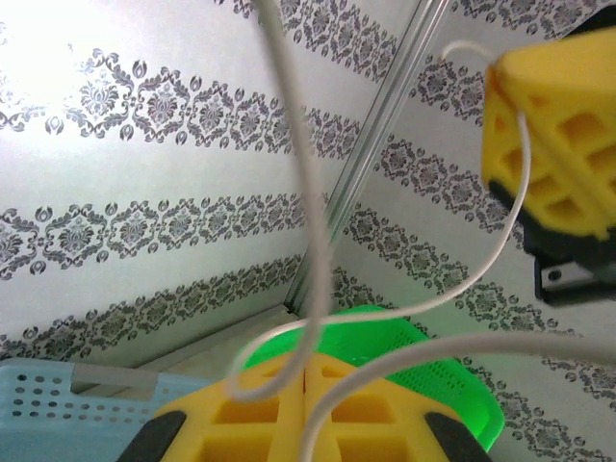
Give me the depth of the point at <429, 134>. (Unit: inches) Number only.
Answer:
24.2
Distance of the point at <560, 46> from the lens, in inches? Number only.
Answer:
4.4
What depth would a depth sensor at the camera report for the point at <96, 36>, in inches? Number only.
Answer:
10.9
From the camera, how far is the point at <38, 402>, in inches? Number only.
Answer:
14.5
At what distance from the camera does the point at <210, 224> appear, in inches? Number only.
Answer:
19.3
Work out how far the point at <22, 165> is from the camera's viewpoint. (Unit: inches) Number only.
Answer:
11.2
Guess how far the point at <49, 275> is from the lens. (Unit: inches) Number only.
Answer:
13.8
